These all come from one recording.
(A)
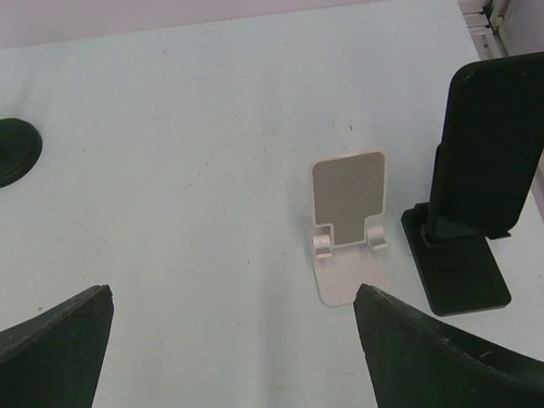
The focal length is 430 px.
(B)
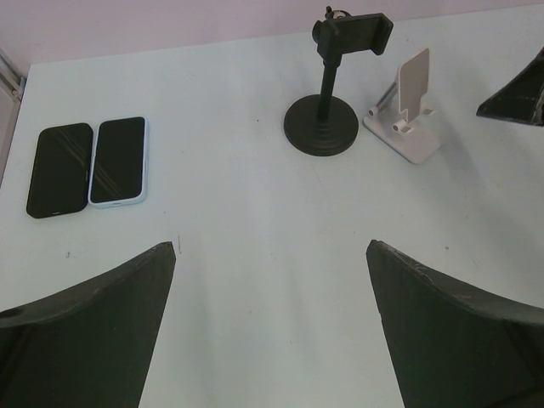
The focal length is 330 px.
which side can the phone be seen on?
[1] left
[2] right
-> [1] left
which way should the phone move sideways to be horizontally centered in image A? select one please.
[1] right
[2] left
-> [2] left
